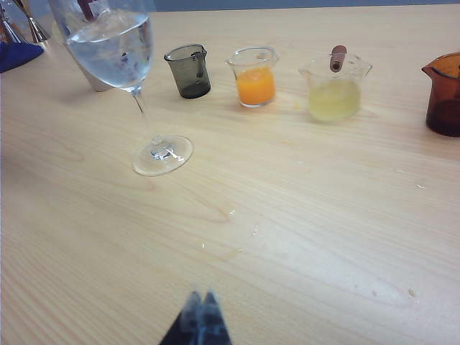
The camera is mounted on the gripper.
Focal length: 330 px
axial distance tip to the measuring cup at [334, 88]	12.1 inches
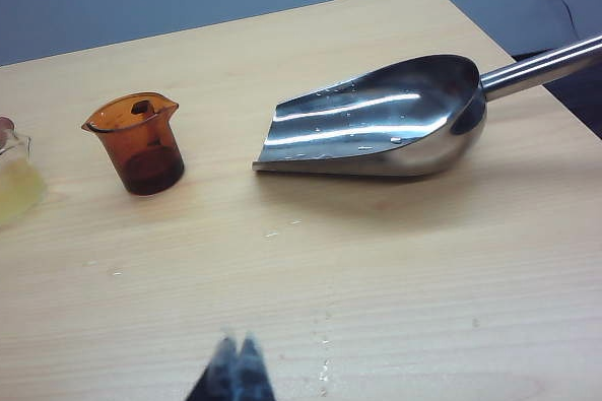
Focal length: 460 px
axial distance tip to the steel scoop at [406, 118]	9.6 inches
